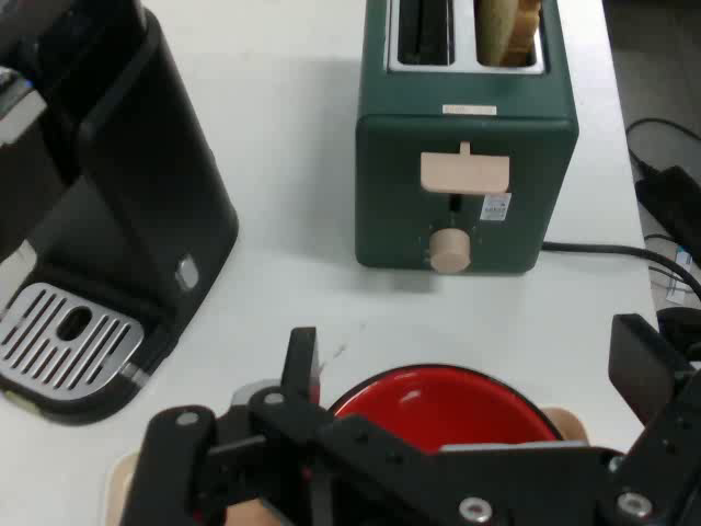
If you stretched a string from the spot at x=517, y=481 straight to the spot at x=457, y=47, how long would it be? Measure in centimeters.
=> About 33.6 centimeters
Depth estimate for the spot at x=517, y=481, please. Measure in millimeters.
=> About 108 millimeters
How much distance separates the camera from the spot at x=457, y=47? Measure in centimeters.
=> About 39.9 centimeters
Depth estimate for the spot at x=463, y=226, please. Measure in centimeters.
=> About 44.4 centimeters
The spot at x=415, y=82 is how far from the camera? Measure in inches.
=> About 15.1 inches
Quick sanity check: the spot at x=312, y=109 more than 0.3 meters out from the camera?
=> Yep
